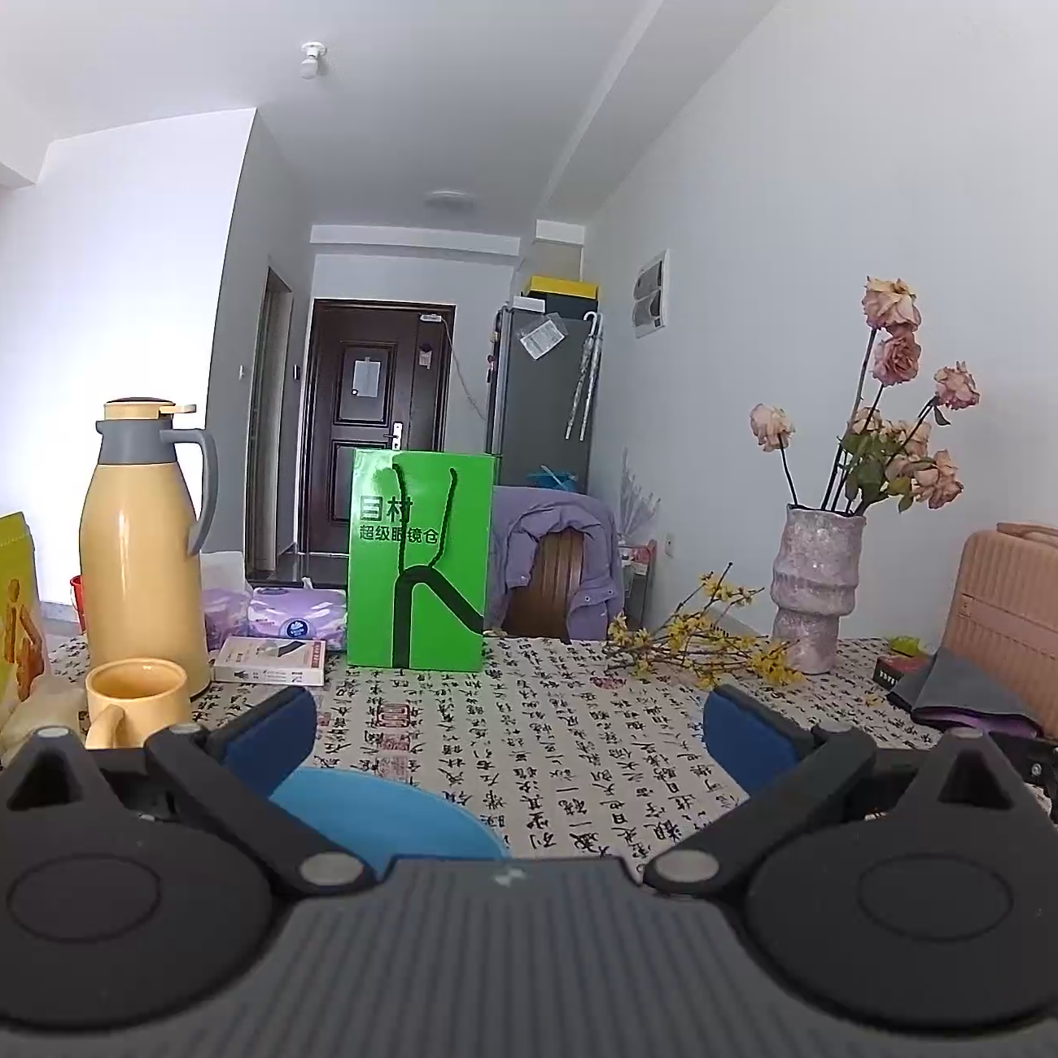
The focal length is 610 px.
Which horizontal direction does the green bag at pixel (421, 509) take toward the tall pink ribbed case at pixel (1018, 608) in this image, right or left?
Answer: Right.
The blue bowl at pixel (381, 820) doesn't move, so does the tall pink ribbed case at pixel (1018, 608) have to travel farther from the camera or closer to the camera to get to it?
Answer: Closer.
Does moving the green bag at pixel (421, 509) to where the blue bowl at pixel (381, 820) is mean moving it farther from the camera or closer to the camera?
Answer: Closer.
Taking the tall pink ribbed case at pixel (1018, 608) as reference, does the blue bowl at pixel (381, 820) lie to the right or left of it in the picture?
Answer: Left.
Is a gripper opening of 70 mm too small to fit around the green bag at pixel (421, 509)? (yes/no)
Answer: Yes.
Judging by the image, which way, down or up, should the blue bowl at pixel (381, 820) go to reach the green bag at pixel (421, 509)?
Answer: Up.
